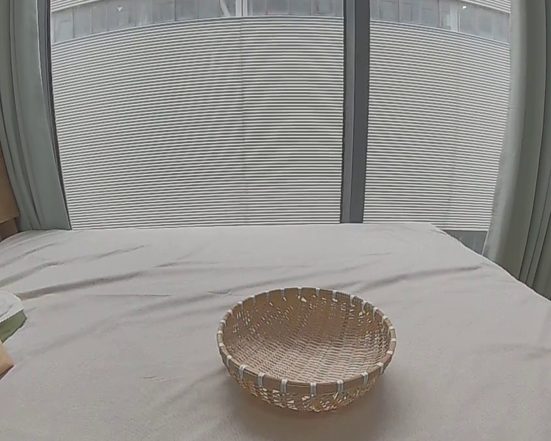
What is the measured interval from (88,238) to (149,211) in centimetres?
34.2

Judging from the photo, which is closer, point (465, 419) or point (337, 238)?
point (465, 419)

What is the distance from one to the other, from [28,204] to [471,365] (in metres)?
1.804

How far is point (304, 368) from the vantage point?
1.734ft

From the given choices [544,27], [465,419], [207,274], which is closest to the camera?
[465,419]

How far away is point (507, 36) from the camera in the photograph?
1.318 meters

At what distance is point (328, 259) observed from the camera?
3.361ft

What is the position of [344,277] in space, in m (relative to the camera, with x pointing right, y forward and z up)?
(0.183, 0.880, -0.147)

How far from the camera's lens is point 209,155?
61.07 inches

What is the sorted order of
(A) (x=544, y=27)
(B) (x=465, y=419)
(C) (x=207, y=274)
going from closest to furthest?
1. (B) (x=465, y=419)
2. (C) (x=207, y=274)
3. (A) (x=544, y=27)

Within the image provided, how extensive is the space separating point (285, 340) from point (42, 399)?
0.438 meters

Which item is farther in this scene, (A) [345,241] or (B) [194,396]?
(A) [345,241]

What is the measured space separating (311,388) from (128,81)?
1554mm

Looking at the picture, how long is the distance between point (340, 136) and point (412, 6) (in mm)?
672

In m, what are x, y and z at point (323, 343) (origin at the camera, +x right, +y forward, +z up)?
(0.089, 0.588, -0.223)

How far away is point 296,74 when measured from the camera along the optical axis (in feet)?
4.910

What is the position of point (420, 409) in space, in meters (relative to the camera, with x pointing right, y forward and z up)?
(0.210, 0.412, -0.263)

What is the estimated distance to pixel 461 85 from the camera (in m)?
1.381

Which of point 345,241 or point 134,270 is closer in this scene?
point 134,270

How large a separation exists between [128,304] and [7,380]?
0.318m

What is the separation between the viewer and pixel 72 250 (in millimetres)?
1146

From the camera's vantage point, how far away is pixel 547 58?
4.020ft

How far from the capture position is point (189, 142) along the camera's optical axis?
153.4 cm
